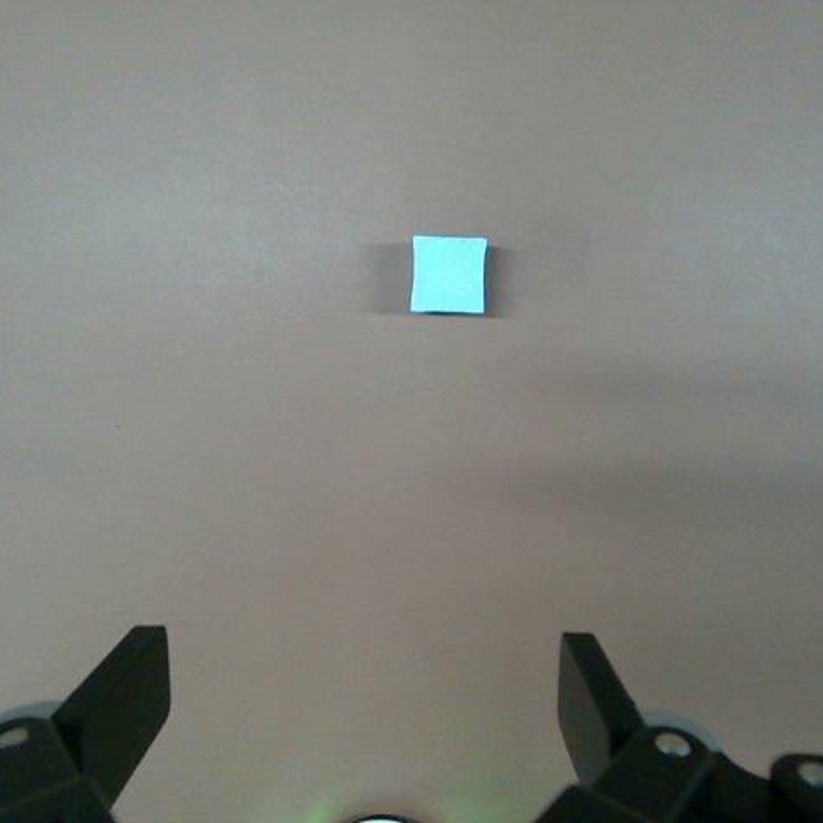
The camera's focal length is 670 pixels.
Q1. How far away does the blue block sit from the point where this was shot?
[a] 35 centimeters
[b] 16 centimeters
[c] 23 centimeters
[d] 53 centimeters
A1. d

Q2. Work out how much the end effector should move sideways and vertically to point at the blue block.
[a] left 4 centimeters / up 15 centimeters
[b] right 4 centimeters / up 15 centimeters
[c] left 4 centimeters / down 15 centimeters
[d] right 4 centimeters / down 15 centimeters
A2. b

